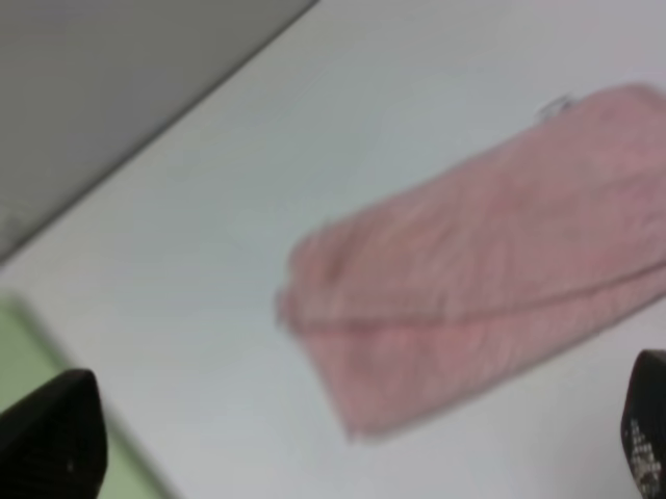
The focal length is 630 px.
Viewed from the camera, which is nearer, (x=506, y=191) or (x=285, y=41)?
(x=506, y=191)

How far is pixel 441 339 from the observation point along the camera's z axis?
1.438 feet

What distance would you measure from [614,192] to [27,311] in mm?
479

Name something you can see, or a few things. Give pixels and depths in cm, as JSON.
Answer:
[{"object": "blurred towel", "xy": [489, 270], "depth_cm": 45.7}, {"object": "tray", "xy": [21, 344], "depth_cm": 53.0}]

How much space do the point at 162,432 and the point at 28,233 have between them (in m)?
0.259

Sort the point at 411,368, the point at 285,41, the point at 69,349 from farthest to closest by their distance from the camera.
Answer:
1. the point at 285,41
2. the point at 69,349
3. the point at 411,368

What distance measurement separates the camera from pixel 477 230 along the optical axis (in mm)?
473

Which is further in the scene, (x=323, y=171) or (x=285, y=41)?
(x=285, y=41)

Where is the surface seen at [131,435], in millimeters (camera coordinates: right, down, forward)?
(-145, 137, 461)

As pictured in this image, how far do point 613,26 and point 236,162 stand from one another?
342 mm

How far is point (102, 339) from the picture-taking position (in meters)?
0.511

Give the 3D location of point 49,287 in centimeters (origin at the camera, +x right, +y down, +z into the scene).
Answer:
(-24.5, 3.6, 55.4)

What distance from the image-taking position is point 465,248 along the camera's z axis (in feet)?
1.541

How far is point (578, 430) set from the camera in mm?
392

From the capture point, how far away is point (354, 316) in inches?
18.24

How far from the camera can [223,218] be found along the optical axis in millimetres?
543

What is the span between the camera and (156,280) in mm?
528

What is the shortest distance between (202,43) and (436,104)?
9.10 inches
